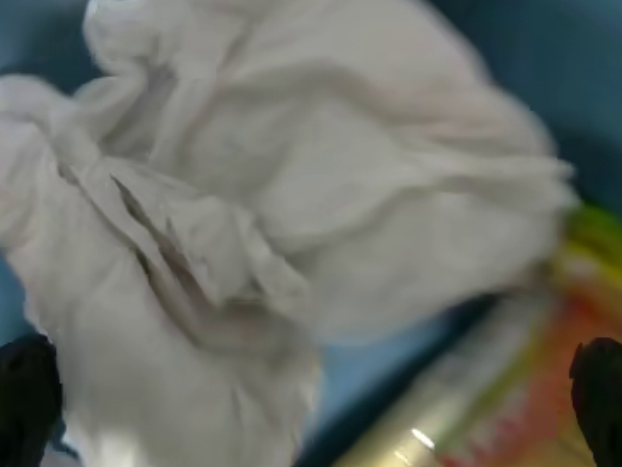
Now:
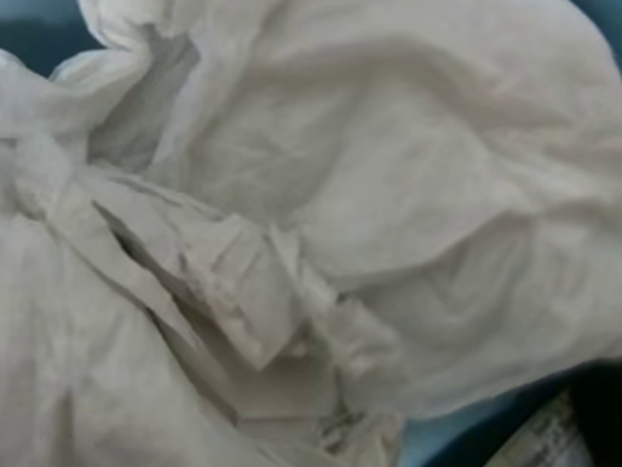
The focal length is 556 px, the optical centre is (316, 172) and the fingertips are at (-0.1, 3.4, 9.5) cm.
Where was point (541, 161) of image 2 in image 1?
[432, 147]
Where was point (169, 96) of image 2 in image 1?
[159, 109]
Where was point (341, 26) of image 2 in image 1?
[281, 53]
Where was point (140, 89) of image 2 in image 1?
[138, 105]
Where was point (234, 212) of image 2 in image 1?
[211, 194]
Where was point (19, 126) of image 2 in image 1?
[59, 126]
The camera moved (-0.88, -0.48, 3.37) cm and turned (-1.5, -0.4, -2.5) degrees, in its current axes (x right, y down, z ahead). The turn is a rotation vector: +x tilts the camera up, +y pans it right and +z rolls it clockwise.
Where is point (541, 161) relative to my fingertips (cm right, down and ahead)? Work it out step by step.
Match in image 1: (432, 147)
Lens distortion: small
With the camera's turn undone = (432, 147) rotated by (1.5, 0.4, 2.5) degrees = (438, 138)
Parallax in x = 438 - 541 = -103 px
Pixels from centre = 438 - 316 = 122 px
Depth = (focal length * move right - pixels from centre * move ahead) / parallax = (556 * (-0.88) - 122 * 3.37) / (-103) = (-489.28 - 411.14) / (-103) = -900.42 / (-103) = 8.7 cm
Right of the camera = (x - centre x) * depth / focal length = (541 - 316) * 8.7 / 556 = 3.5 cm
Down from the camera = (y - centre y) * depth / focal length = (161 - 172) * 8.7 / 556 = -0.2 cm
Offset = (right, down, depth) - fingertips = (3.5, -0.2, 8.7) - (-0.1, 3.4, 9.5) = (3.6, -3.6, -0.8) cm
Between the fingers? no
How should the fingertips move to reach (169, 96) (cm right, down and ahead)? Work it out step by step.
Match in image 1: (159, 109)
Lens distortion: small
With the camera's turn undone = (159, 109) rotated by (1.5, 0.4, 2.5) degrees = (166, 88)
Parallax in y = 88 - 96 = -8 px, too small to triangulate
Estimated depth: about 8.6 cm
Right of the camera = (x - centre x) * depth / focal length = (169 - 316) * 8.6 / 556 = -2.3 cm
Down from the camera = (y - centre y) * depth / focal length = (96 - 172) * 8.6 / 556 = -1.2 cm
Offset = (right, down, depth) - fingertips = (-2.3, -1.2, 8.6) - (-0.1, 3.4, 9.5) = (-2.2, -4.6, -0.9) cm
Between the fingers? no
